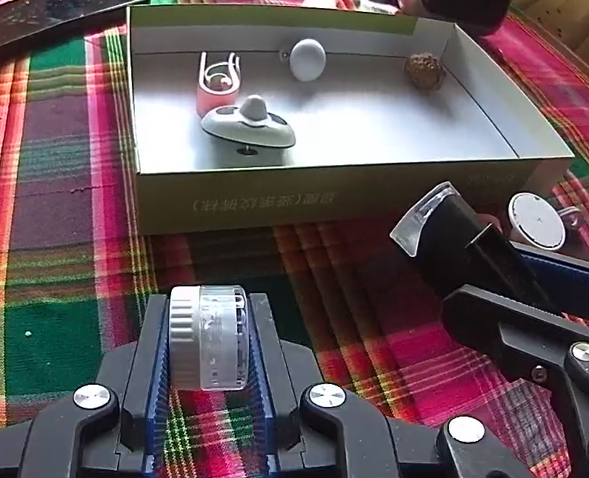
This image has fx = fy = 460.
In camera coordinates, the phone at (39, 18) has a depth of 25.0 centimeters.
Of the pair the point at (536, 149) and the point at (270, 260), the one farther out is the point at (536, 149).
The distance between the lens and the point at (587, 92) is 39.8 centimeters.
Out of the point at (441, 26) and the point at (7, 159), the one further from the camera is the point at (441, 26).
